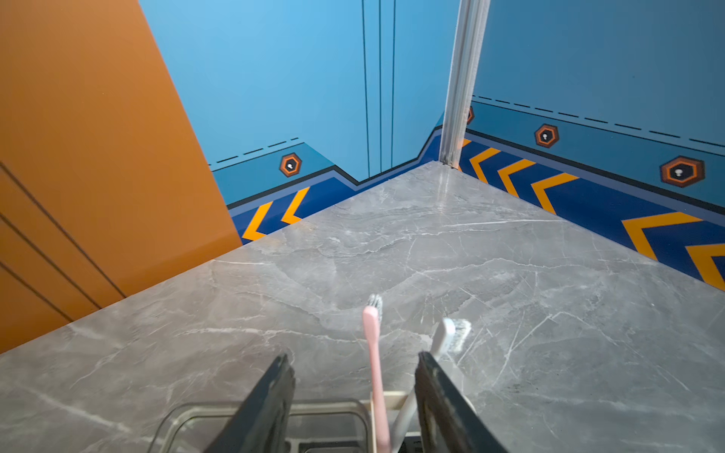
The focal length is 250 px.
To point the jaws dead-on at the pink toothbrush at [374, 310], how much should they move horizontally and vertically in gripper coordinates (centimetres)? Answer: right 1.2; down 2.8
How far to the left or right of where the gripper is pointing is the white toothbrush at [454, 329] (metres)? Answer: right 0.056
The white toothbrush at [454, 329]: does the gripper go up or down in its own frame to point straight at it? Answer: down
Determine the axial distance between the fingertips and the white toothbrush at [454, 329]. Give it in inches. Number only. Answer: 1.6
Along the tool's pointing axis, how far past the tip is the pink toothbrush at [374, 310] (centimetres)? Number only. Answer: 5.5
